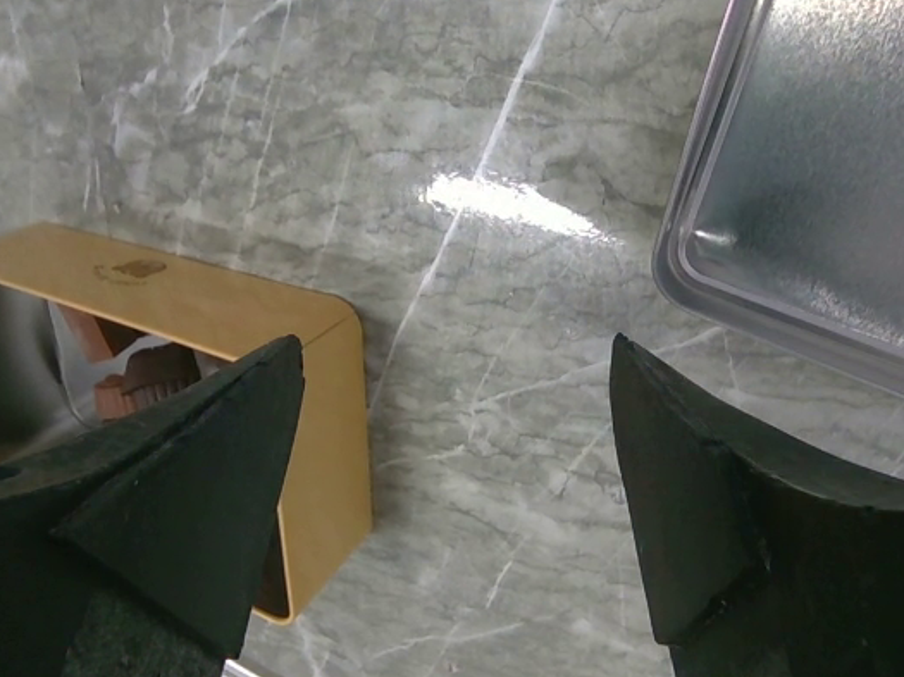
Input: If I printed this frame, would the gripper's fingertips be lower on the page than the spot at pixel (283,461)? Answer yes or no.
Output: No
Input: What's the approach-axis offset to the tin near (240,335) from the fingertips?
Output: 42 millimetres
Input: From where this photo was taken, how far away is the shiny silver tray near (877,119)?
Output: 153 millimetres
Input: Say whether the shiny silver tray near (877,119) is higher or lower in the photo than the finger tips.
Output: Higher
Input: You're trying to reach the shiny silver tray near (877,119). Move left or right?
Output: Right
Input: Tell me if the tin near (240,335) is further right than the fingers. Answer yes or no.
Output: No
